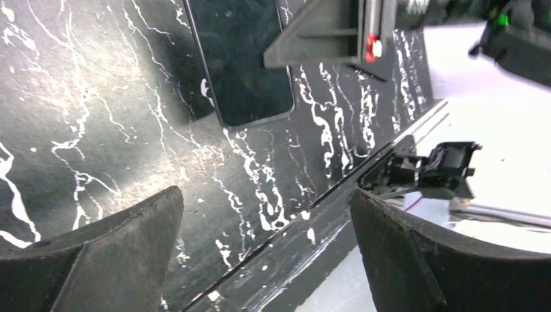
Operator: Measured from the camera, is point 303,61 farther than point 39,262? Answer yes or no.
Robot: Yes.
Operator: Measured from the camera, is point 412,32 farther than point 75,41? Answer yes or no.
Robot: Yes.
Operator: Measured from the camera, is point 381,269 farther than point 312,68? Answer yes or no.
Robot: No.
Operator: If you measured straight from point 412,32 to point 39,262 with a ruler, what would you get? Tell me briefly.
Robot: About 67.9 centimetres apart.
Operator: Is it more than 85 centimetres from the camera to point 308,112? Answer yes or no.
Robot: No.
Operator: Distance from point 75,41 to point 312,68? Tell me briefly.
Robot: Close to 28.3 centimetres.
